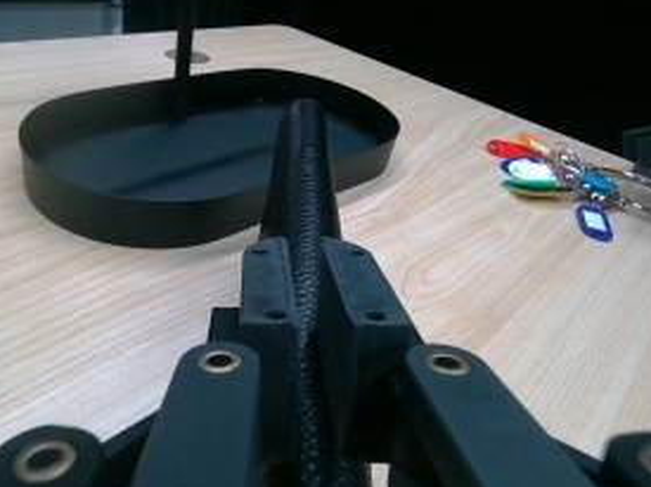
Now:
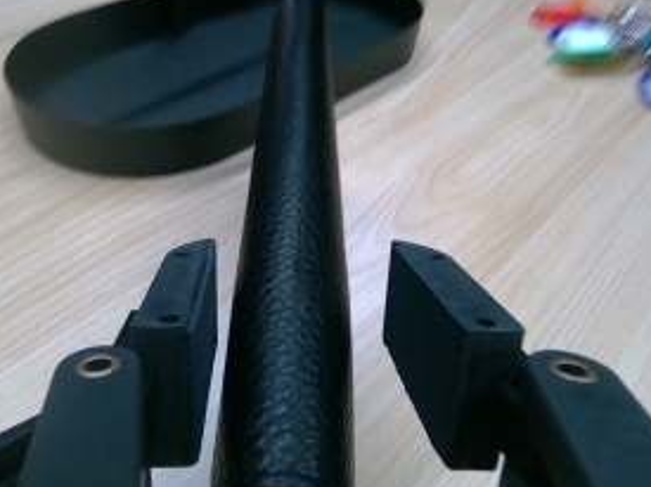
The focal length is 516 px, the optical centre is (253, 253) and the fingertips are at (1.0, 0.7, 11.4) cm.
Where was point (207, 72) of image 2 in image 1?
[202, 158]
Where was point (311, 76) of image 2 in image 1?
[321, 174]
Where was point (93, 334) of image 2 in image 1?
[87, 392]
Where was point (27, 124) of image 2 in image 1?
[31, 183]
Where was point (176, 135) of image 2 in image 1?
[174, 212]
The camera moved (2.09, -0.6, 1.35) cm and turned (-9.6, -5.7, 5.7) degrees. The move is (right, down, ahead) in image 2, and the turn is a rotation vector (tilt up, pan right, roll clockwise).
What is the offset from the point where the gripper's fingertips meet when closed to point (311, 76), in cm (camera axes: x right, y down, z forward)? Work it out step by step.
Same point in image 1: (321, 174)
Lens distortion: small
Without the rotation = (321, 174) rotated by (9.6, 5.7, -5.7) degrees = (365, 71)
Disparity in x = 365 - 311 = 54 px
Pixels from centre = 365 - 253 = 112 px
Depth = (focal length · move right - pixels from centre · move ahead) / disparity = (516 · 2.09 - 112 · 1.35) / 54 = (1078.44 - 151.2) / 54 = 927.24 / 54 = 17.2 cm
Right of the camera = (x - centre x) · depth / focal length = (311 - 253) · 17.2 / 516 = 1.9 cm
Down from the camera = (y - centre y) · depth / focal length = (76 - 253) · 17.2 / 516 = -5.9 cm
Offset = (right, down, depth) - fingertips = (1.9, -5.9, 17.2) - (1.0, 0.7, 11.4) = (0.9, -6.6, 5.8) cm
Between the fingers? no
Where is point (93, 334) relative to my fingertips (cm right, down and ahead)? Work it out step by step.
Same point in image 1: (87, 392)
Lens distortion: small
Without the rotation = (87, 392) rotated by (9.6, 5.7, -5.7) degrees = (156, 313)
Disparity in x = 156 - 93 = 63 px
Pixels from centre = 156 - 253 = -97 px
Depth = (focal length · move right - pixels from centre · move ahead) / disparity = (516 · 2.09 - (-97) · 1.35) / 63 = (1078.44 - (-130.95)) / 63 = 1209.39 / 63 = 19.2 cm
Right of the camera = (x - centre x) · depth / focal length = (93 - 253) · 19.2 / 516 = -6.0 cm
Down from the camera = (y - centre y) · depth / focal length = (334 - 253) · 19.2 / 516 = 3.0 cm
Offset = (right, down, depth) - fingertips = (-6.0, 3.0, 19.2) - (1.0, 0.7, 11.4) = (-7.0, 2.3, 7.8) cm
Between the fingers? no
